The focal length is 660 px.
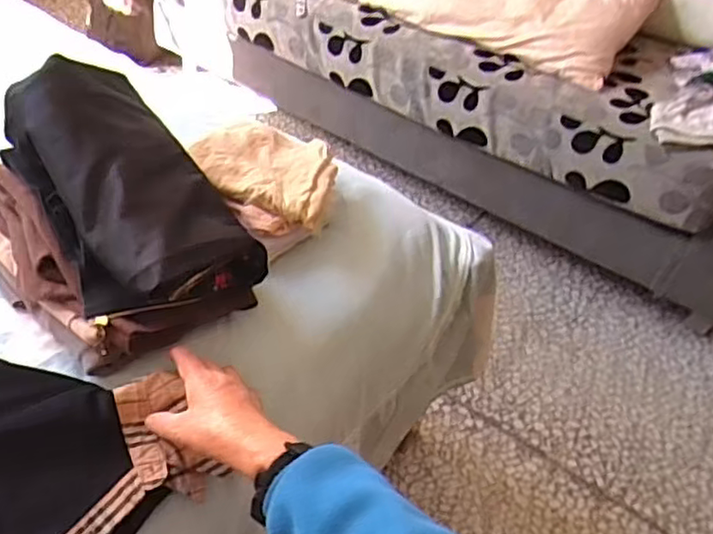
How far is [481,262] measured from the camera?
0.897 meters

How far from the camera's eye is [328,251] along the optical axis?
0.777m

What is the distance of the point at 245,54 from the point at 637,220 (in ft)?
3.969

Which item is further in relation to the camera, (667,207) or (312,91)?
(312,91)

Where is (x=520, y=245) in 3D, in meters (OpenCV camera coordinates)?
(0.389, -0.048, 1.651)

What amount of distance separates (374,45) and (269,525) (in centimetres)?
131.6

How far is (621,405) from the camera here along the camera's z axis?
4.617 ft

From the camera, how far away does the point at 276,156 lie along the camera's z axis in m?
0.812

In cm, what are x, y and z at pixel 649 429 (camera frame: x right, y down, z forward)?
(58.2, 32.9, 137.4)

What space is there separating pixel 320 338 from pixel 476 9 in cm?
106.4

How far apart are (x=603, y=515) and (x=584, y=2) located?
1041 mm

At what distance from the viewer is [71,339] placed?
59.9cm

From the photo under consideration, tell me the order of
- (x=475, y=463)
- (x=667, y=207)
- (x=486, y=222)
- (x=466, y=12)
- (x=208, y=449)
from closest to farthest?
(x=208, y=449) < (x=475, y=463) < (x=667, y=207) < (x=466, y=12) < (x=486, y=222)

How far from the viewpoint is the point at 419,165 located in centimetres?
176.7

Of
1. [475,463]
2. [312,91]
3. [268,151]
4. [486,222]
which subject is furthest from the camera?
[312,91]

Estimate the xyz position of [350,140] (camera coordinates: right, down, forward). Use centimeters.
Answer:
(-2.3, -34.9, 186.7)

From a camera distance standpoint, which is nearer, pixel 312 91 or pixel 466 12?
pixel 466 12

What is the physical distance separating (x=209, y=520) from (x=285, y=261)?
306 millimetres

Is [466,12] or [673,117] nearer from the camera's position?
[673,117]

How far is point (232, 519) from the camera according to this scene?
1.912 ft

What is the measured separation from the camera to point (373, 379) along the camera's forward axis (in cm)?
78.0

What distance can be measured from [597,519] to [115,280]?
99.5 centimetres

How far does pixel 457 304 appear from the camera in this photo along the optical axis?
88.7cm
